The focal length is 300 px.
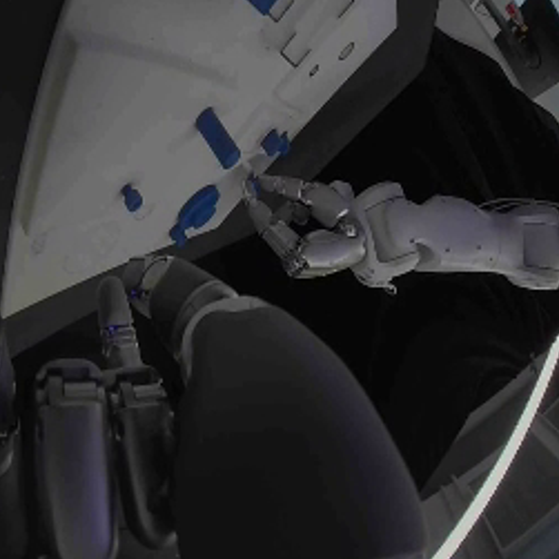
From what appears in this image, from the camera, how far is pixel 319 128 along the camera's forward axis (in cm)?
50.4

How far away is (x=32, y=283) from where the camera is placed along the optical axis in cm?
19.2

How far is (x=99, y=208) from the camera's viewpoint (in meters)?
0.183

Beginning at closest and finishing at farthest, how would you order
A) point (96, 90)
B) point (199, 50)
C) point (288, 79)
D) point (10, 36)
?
point (10, 36), point (96, 90), point (199, 50), point (288, 79)

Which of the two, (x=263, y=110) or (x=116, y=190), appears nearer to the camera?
(x=116, y=190)

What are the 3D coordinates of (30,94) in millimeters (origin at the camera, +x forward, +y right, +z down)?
(100, -109, -77)

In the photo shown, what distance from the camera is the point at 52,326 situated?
29.1 cm

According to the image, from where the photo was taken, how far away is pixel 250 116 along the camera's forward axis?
290 millimetres

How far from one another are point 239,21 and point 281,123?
0.188 m

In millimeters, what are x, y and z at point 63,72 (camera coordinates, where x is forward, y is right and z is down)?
(97, -86, -78)

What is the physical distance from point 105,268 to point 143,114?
0.637 feet

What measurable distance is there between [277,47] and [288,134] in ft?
0.688

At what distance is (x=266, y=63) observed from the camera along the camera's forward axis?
0.239m

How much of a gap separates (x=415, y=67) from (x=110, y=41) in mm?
728

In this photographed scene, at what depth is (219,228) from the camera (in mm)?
546

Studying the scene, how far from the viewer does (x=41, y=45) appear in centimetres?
8.9

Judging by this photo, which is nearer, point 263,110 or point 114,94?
point 114,94

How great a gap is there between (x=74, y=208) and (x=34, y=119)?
6.0 cm

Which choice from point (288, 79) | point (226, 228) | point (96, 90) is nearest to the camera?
point (96, 90)

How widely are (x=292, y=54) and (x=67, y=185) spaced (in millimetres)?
179

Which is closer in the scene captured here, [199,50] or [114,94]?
[114,94]

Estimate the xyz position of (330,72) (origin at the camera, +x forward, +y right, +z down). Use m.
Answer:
(0.336, 0.069, -0.195)

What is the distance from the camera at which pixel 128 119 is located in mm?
147
